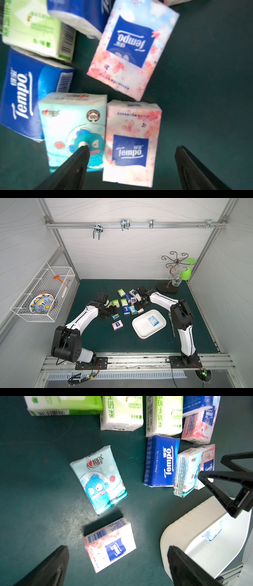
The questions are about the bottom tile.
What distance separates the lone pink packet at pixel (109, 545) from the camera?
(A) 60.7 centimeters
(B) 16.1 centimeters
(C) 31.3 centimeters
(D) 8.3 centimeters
B
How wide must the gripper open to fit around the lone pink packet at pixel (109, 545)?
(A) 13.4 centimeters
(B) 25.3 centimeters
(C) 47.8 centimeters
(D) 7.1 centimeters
D
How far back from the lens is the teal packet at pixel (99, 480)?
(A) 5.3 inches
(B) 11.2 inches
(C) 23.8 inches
A
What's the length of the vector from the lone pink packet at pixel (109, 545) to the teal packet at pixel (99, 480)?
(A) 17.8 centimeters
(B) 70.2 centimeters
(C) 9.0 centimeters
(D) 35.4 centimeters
C
